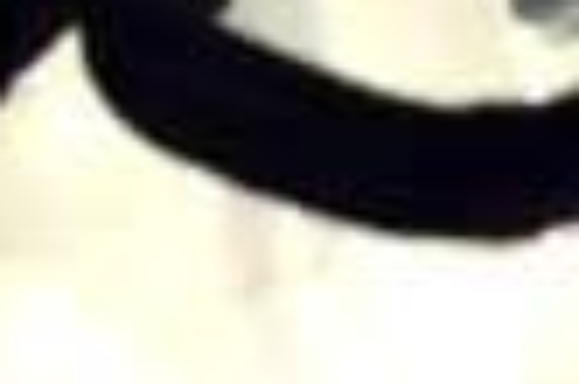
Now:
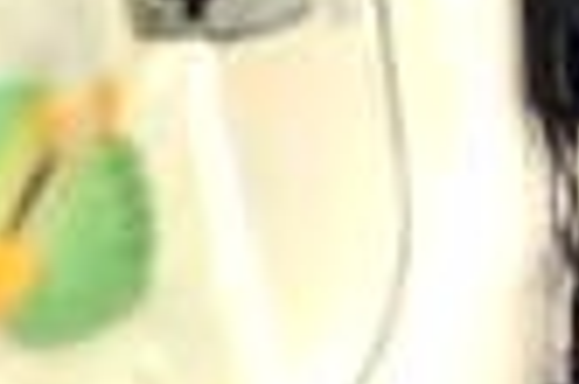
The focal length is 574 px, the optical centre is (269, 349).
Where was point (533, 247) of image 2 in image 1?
out of view
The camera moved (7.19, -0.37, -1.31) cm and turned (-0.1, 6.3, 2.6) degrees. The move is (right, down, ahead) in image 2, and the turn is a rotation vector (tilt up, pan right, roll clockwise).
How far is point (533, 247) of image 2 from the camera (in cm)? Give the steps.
In image 1: out of view, so can't triangulate
Depth: about 36.8 cm
